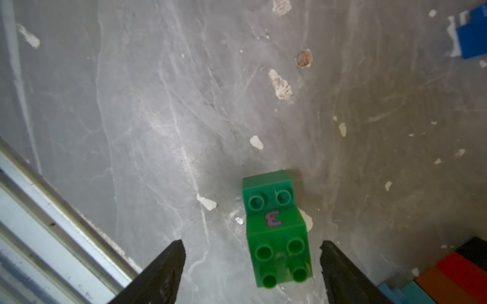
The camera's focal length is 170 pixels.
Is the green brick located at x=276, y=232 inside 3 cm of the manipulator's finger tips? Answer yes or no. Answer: Yes
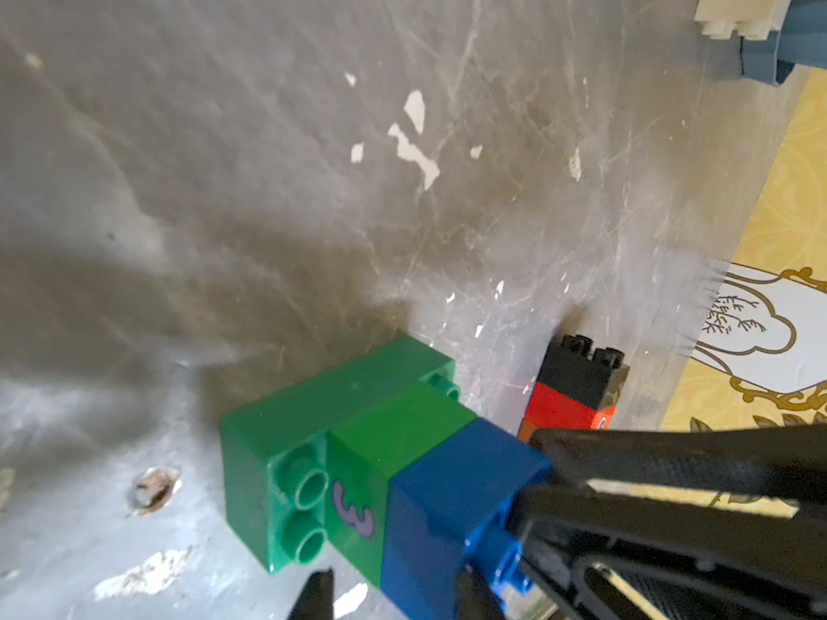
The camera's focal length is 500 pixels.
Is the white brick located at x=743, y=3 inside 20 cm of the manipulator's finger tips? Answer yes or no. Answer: No
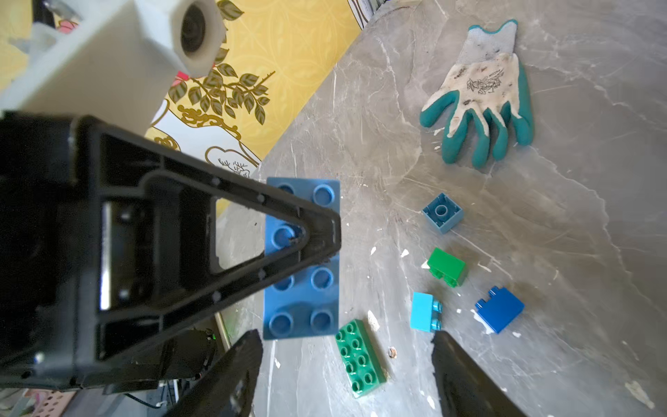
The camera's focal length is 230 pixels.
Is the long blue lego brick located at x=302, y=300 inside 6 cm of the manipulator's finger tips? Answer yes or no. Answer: Yes
